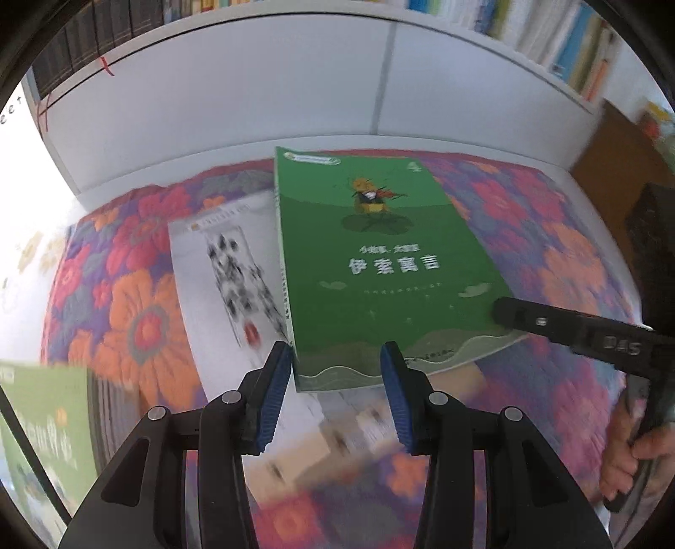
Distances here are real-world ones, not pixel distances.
The vector from pixel (469, 143) to pixel (334, 356) has a length of 413 mm.
Of pixel (472, 211) and pixel (469, 143), the more distant from the viewpoint is pixel (469, 143).
The depth at pixel (176, 320) is 160 mm.
Measured from the camera, the farther of pixel (144, 395) and pixel (252, 91) is pixel (252, 91).
The distance between the lens and pixel (322, 412) is 139 mm.
Along the camera's viewing axis, pixel (334, 356) is 130 mm out.
The 3D distance between pixel (322, 412) and pixel (252, 91) comes to 326 mm.
